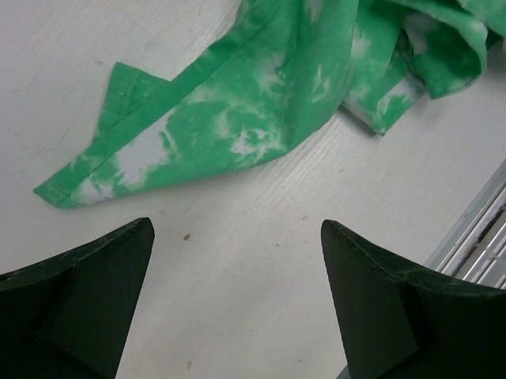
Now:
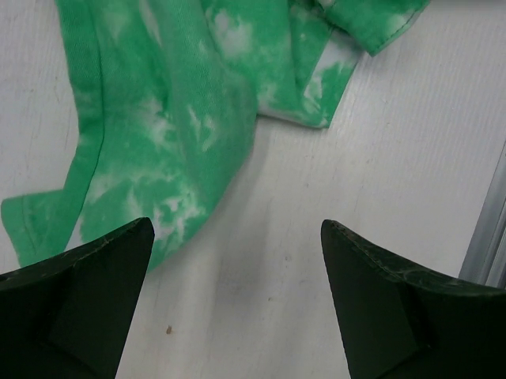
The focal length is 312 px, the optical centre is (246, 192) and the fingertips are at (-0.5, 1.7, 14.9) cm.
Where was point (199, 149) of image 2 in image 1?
[310, 99]
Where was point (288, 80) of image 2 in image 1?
[378, 90]
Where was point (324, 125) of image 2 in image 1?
[382, 132]
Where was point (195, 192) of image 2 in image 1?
[282, 133]
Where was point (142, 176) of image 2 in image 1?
[239, 105]
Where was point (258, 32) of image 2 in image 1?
[372, 49]
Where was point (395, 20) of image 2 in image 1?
[458, 81]
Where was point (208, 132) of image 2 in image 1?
[322, 90]
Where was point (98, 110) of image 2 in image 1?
[243, 40]
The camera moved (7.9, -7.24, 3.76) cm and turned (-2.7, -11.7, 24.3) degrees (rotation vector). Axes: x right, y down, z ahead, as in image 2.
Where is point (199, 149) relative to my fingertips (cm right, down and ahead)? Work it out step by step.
Same point in image 1: (310, 99)
Lens distortion: small
Corrected for the turn = (310, 99) rotated by (2.7, 11.7, -24.3) degrees = (328, 44)
Parallax in x = 328 - 199 = 129 px
Pixels from centre = 328 - 246 = 82 px
Depth = (focal length · move right - pixels from centre · move ahead) / parallax = (312 · 7.9 - 82 · 3.76) / 129 = (2464.8 - 308.32) / 129 = 2156.48 / 129 = 16.7 cm
Right of the camera = (x - centre x) · depth / focal length = (199 - 246) · 16.7 / 312 = -2.5 cm
Down from the camera = (y - centre y) · depth / focal length = (149 - 192) · 16.7 / 312 = -2.3 cm
Offset = (right, down, depth) - fingertips = (-2.5, -2.3, 16.7) - (-0.5, 1.7, 14.9) = (-2.0, -4.0, 1.8) cm
Between the fingers? no
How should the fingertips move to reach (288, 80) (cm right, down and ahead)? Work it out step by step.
Same point in image 1: (378, 90)
Lens distortion: small
Corrected for the turn = (378, 90) rotated by (2.7, 11.7, -24.3) degrees = (396, -3)
Parallax in x = 396 - 288 = 108 px
Pixels from centre = 396 - 246 = 150 px
Depth = (focal length · move right - pixels from centre · move ahead) / parallax = (312 · 7.9 - 150 · 3.76) / 108 = (2464.8 - 564) / 108 = 1900.8 / 108 = 17.6 cm
Right of the camera = (x - centre x) · depth / focal length = (288 - 246) · 17.6 / 312 = 2.4 cm
Down from the camera = (y - centre y) · depth / focal length = (80 - 192) · 17.6 / 312 = -6.3 cm
Offset = (right, down, depth) - fingertips = (2.4, -6.3, 17.6) - (-0.5, 1.7, 14.9) = (2.9, -8.0, 2.7) cm
Between the fingers? no
